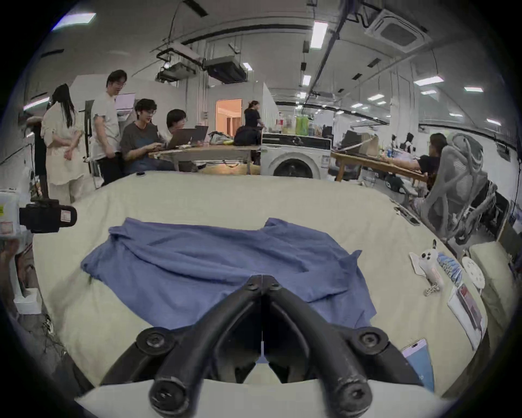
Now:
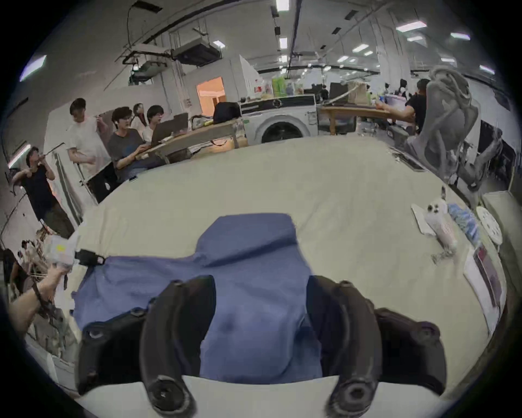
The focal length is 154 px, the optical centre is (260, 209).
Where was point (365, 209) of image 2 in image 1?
[374, 251]
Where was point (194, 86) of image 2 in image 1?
[214, 101]
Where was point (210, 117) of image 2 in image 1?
[230, 138]
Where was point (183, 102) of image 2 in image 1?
[200, 114]
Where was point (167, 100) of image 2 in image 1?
[186, 106]
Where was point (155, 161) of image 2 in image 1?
[165, 164]
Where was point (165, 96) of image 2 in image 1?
[185, 102]
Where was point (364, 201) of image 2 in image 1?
[373, 245]
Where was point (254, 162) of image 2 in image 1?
[273, 193]
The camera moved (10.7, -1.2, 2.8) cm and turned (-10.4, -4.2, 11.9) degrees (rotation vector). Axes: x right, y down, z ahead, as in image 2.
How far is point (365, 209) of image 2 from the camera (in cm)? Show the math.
Same point in image 1: (374, 251)
Lens distortion: too large to triangulate
Depth ≈ 28.5 cm
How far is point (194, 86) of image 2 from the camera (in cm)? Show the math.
Same point in image 1: (214, 101)
Lens distortion: too large to triangulate
Depth ≈ 437.9 cm
